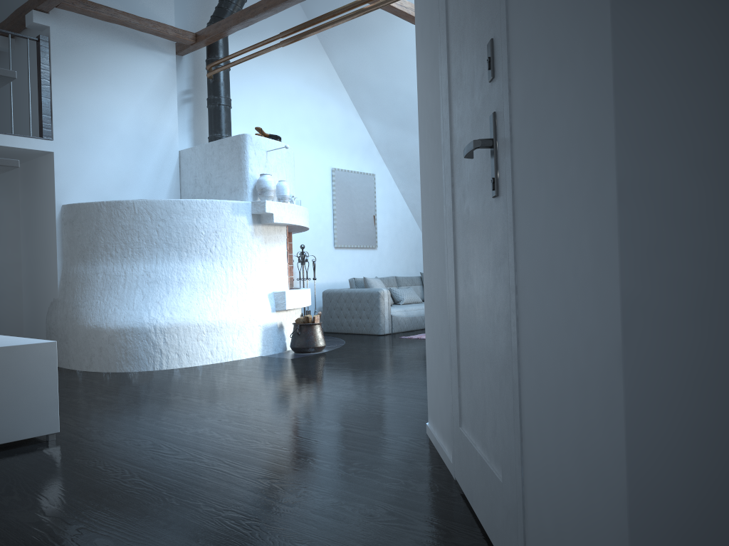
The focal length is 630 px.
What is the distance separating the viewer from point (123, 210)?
19.8 feet

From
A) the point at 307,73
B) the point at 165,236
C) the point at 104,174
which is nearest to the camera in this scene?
the point at 165,236

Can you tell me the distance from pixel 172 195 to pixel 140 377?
2664 mm

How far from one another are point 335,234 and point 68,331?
434 centimetres

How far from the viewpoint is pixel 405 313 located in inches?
341

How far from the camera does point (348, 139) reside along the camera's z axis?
9735 millimetres

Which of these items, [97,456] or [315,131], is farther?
[315,131]

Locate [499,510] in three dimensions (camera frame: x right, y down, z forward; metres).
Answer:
(0.36, 0.64, 1.71)

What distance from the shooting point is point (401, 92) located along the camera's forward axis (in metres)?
9.21

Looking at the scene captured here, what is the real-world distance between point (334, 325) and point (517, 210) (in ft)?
24.2

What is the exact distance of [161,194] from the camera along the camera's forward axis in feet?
23.4

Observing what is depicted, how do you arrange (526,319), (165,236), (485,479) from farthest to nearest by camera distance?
(165,236), (485,479), (526,319)

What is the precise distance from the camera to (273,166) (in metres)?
6.85

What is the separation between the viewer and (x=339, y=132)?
31.4 ft

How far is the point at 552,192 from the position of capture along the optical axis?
121 cm

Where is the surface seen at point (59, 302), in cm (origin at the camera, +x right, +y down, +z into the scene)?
(-300, 29, 620)

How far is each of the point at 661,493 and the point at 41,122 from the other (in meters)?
6.63

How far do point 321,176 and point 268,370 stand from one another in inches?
176

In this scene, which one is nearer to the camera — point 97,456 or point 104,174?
point 97,456

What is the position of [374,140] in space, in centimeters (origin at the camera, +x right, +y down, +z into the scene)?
(17, -213, 1014)

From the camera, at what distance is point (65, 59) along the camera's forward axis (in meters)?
6.35

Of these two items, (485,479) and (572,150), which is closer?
(572,150)

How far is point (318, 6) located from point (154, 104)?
3.14 m
